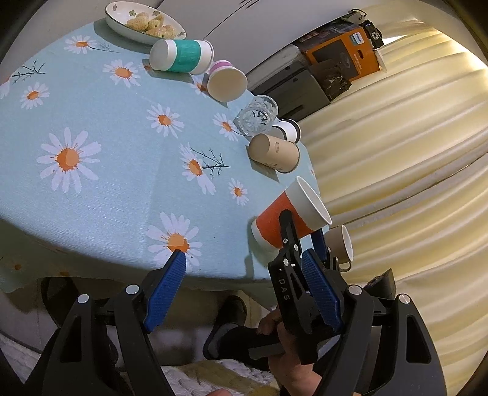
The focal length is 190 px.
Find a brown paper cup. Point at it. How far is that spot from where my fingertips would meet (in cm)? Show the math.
Where the fingertips would meet: pixel (244, 253), depth ≈ 13.1 cm
Brown paper cup: pixel (280, 154), depth ≈ 32.4 cm
Forward = object depth − fingertip depth = 32.4 − 13.1 = 19.3 cm
Right of the fingertips ≈ 6.3 cm
Down from the fingertips ≈ -12.3 cm
Distance = √(forward² + right² + down²) = √(19.3² + 6.3² + (-12.3)²) = 23.7 cm
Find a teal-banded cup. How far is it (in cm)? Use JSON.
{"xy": [192, 57], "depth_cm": 22.2}
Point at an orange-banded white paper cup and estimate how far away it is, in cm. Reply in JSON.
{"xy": [310, 215], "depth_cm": 20.5}
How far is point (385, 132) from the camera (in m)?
0.900
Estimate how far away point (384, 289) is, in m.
0.108
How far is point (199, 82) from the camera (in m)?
0.302
